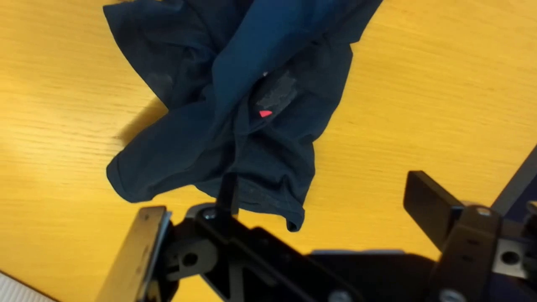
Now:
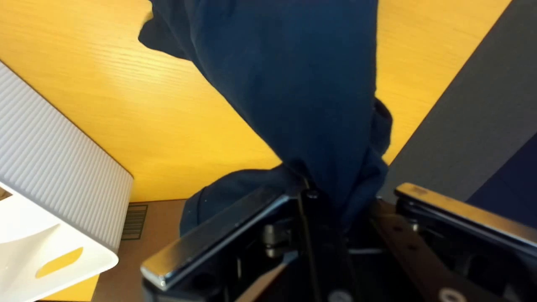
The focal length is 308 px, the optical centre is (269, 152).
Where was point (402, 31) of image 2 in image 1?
[437, 171]
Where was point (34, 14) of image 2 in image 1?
[16, 208]
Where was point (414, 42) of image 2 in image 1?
[449, 179]
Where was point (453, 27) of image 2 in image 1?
[488, 161]
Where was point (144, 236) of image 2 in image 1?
out of view
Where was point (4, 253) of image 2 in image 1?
out of view
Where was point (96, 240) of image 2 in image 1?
out of view
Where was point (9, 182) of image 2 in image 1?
out of view
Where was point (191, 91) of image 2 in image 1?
hidden
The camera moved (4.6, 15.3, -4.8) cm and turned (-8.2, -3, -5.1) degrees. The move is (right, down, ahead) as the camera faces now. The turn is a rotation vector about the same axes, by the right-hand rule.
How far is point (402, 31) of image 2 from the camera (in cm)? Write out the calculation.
In image 1: (437, 171)
Lens distortion: small
Without the rotation = (437, 171) rotated by (8.2, 3, 5.1) degrees = (458, 143)
Disparity in y = 143 - 31 = 112 px
Pixels from centre = 143 - 152 = -9 px
Depth = (focal length · move down - pixels from centre · move ahead) / disparity = (308 · 15.3 - (-9) · (-4.8)) / 112 = (4712.4 - 43.2) / 112 = 4669.2 / 112 = 41.7 cm
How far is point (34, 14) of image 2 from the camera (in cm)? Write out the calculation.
In image 1: (16, 208)
Lens distortion: small
Without the rotation = (16, 208) rotated by (8.2, 3, 5.1) degrees = (42, 141)
Disparity in y = 141 - 14 = 127 px
Pixels from centre = 141 - 152 = -11 px
Depth = (focal length · move down - pixels from centre · move ahead) / disparity = (308 · 15.3 - (-11) · (-4.8)) / 127 = (4712.4 - 52.8) / 127 = 4659.6 / 127 = 36.7 cm
